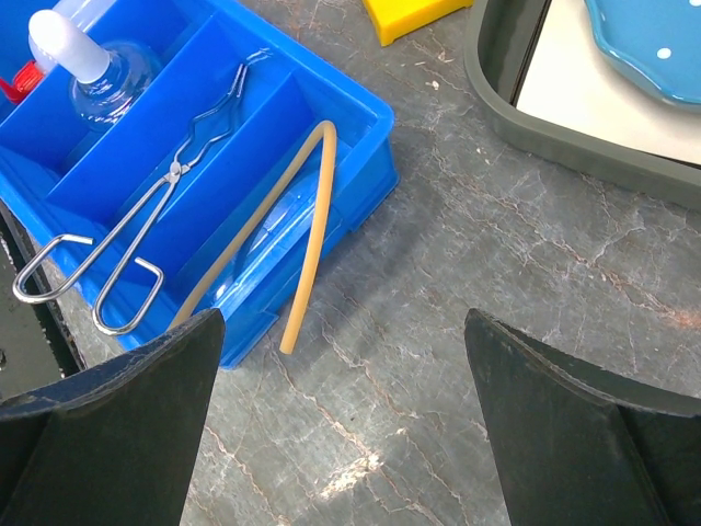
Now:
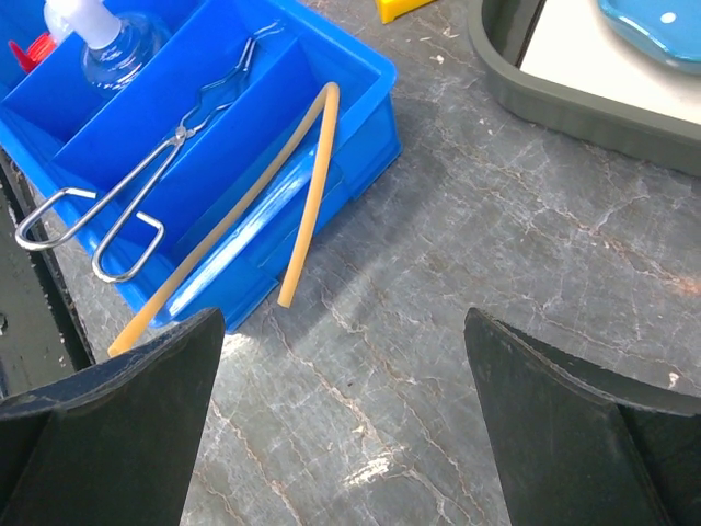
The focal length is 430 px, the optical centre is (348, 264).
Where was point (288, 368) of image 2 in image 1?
[291, 403]
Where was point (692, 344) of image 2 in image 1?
[688, 377]
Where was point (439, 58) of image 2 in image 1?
[435, 84]
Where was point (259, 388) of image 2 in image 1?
[262, 423]
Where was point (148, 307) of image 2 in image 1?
hidden
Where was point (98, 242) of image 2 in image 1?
[97, 292]
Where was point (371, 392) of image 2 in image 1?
[374, 427]
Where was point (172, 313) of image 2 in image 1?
hidden
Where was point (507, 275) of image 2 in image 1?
[506, 308]
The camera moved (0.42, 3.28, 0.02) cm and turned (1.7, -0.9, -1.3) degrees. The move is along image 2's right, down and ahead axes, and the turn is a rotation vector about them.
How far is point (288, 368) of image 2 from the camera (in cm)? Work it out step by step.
In image 1: (291, 403)
Lens distortion: small
Corrected for the turn = (291, 403) rotated by (-1.7, 0.9, 1.3) degrees = (294, 416)
Shift in y = 416 − 368 = 48 px
Pixels from centre = 416 − 264 = 152 px
Depth = (focal length × move down − pixels from centre × move ahead) ÷ shift = (430 × 3.28 − 152 × 0.02) ÷ 48 = (1410.4 − 3.04) ÷ 48 = 1407.36 ÷ 48 = 29.3 cm
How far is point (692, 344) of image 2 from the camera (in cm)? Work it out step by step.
In image 1: (688, 377)
Lens distortion: small
Corrected for the turn = (688, 377) rotated by (-1.7, 0.9, 1.3) degrees = (699, 400)
Shift in y = 400 − 344 = 56 px
Pixels from centre = 400 − 264 = 136 px
Depth = (focal length × move down − pixels from centre × move ahead) ÷ shift = (430 × 3.28 − 136 × 0.02) ÷ 56 = (1410.4 − 2.72) ÷ 56 = 1407.68 ÷ 56 = 25.1 cm
